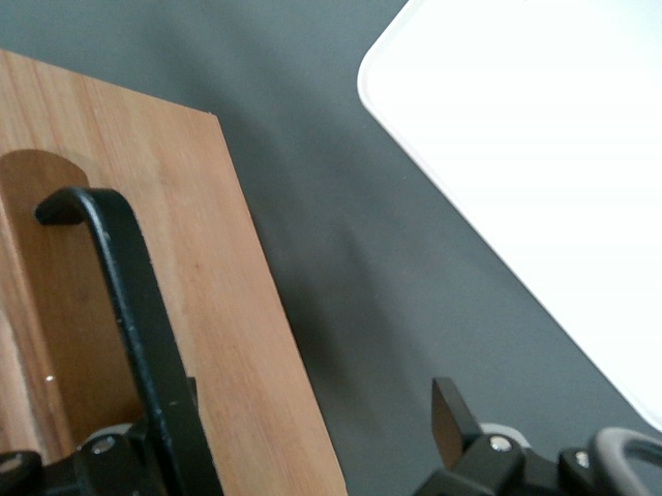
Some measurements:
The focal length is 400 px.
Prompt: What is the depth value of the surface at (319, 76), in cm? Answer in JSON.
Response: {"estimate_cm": 38.2}

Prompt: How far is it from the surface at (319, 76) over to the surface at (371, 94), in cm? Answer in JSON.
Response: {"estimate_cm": 6.2}

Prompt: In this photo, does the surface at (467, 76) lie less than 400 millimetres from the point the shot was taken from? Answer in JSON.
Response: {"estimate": true}

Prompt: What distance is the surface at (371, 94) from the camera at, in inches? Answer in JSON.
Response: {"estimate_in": 14.0}

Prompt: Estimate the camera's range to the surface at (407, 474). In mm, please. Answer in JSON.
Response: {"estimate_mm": 381}

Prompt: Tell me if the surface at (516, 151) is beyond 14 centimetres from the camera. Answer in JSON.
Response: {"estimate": true}

